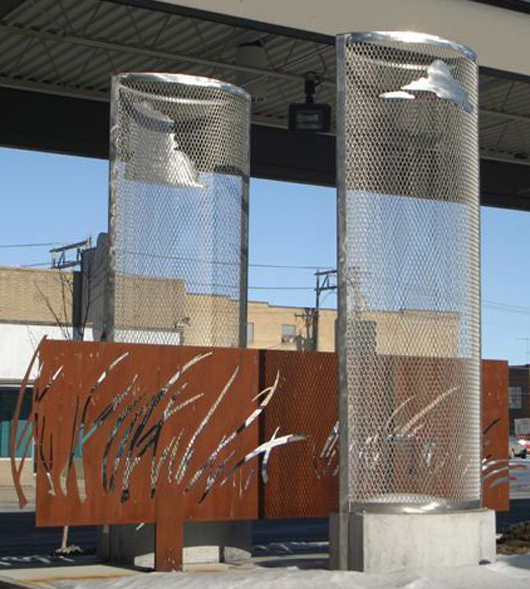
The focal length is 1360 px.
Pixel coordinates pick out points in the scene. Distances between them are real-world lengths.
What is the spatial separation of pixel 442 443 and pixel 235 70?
35.3ft

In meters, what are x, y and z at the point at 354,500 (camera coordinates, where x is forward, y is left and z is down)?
(13.97, -0.92, 2.11)

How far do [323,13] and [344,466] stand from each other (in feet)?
19.1

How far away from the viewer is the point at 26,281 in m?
47.6

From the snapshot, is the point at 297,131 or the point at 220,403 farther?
the point at 297,131

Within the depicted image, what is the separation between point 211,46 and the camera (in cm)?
2244

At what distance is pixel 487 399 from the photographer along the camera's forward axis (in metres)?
17.2

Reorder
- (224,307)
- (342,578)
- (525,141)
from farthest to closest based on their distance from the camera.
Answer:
(525,141), (224,307), (342,578)

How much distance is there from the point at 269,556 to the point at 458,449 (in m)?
3.13

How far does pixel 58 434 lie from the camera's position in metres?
13.8

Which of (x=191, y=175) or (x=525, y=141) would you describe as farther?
(x=525, y=141)

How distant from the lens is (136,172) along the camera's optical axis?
16562mm

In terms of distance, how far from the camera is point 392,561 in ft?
44.4

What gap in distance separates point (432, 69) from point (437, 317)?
272 centimetres

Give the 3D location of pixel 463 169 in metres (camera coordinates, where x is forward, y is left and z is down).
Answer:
(15.10, -2.21, -1.39)

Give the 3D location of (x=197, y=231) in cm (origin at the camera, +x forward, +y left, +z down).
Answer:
(1673, 83, -77)

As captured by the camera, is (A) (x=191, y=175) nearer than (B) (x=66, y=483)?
No

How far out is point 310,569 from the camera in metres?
14.2

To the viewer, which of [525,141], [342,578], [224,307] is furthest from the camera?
[525,141]

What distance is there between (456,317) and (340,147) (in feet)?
7.36

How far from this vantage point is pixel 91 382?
46.2 ft

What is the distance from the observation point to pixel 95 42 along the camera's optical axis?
21.2 meters

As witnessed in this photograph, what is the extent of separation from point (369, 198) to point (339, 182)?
0.38 metres
